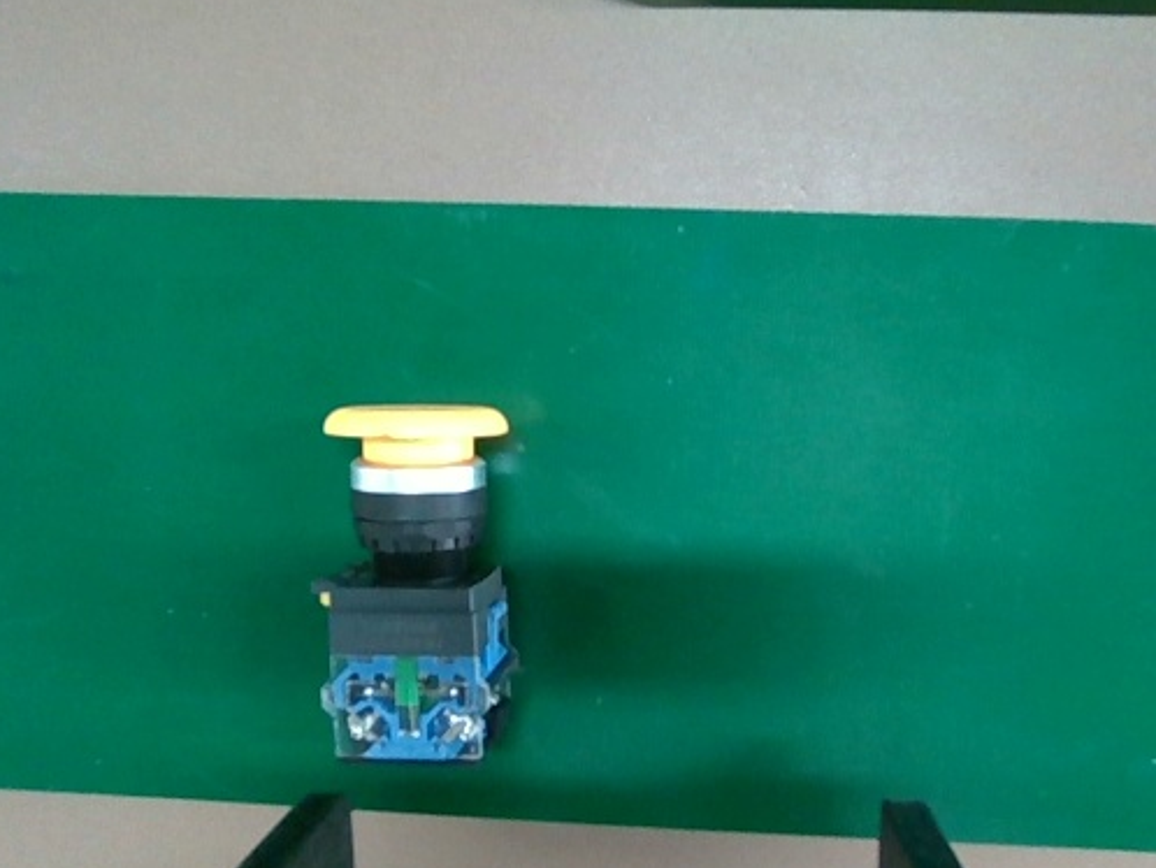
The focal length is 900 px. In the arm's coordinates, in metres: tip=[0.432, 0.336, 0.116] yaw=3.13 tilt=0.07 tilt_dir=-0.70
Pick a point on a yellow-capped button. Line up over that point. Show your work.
Yellow-capped button: at (407, 435)
Going straight down, the gripper lands at: (650, 726)
Error right in the picture ≈ -0.049 m
Error up in the picture ≈ 0.071 m
Picture right, in the arm's axes = (cos(yaw), sin(yaw)) = (cos(3.13), sin(3.13)) = (-1.000, 0.012)
Picture up, in the arm's axes = (-sin(yaw), cos(yaw)) = (-0.012, -1.000)
Move = error right · picture right + error up · picture up = -0.049 · (-1.000, 0.012) + 0.071 · (-0.012, -1.000) = (0.048, -0.072) m
Target = tip + move = (0.432, 0.336) + (0.048, -0.072) = (0.480, 0.264) m
Distance to move = √(0.048² + (-0.072)²) = 0.087 m
Lined up already (within 0.02 m)? 0.087 ≥ 0.02, so no
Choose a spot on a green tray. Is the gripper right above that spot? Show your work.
Green tray: at (1015, 525)
Going straight down, the gripper lands at: (650, 726)
Error right in the picture ≈ 0.086 m
Error up in the picture ≈ 0.049 m
Picture right, in the arm's axes = (cos(yaw), sin(yaw)) = (cos(3.13), sin(3.13)) = (-1.000, 0.012)
Picture up, in the arm's axes = (-sin(yaw), cos(yaw)) = (-0.012, -1.000)
Move = error right · picture right + error up · picture up = 0.086 · (-1.000, 0.012) + 0.049 · (-0.012, -1.000) = (-0.087, -0.048) m
Target = tip + move = (0.432, 0.336) + (-0.087, -0.048) = (0.345, 0.288) m
Distance to move = √((-0.087)² + (-0.048)²) = 0.099 m
Lined up (within 0.02 m)? 0.099 ≥ 0.02, so no
